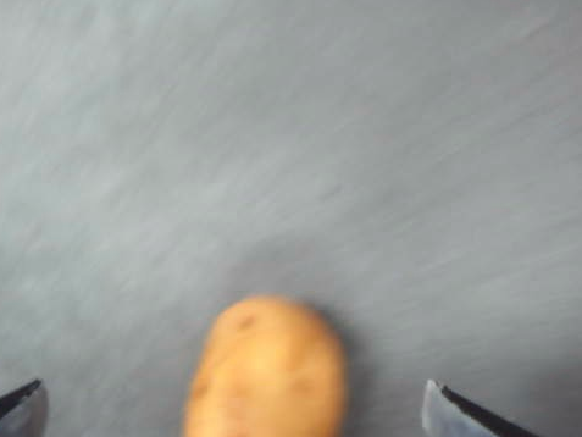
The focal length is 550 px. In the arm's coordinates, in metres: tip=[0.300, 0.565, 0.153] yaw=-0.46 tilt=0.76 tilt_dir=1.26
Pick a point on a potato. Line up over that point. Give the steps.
Potato: at (267, 411)
Where the gripper would land: (270, 432)
Offset right in the picture ≈ 0.000 m
Offset up in the picture ≈ 0.008 m
Picture right, in the arm's axes = (cos(yaw), sin(yaw)) = (cos(-0.46), sin(-0.46)) = (0.896, -0.444)
Picture up, in the arm's axes = (-sin(yaw), cos(yaw)) = (0.444, 0.896)
Move = offset right × picture right + offset up × picture up = 0.000 × (0.896, -0.444) + 0.008 × (0.444, 0.896) = (0.004, 0.007) m
Target = tip + move = (0.300, 0.565) + (0.004, 0.007) = (0.304, 0.572) m
Distance to move = √(0.004² + 0.007²) = 0.008 m
Lined up before moving (within 0.02 m)? 0.008 < 0.02, so yes
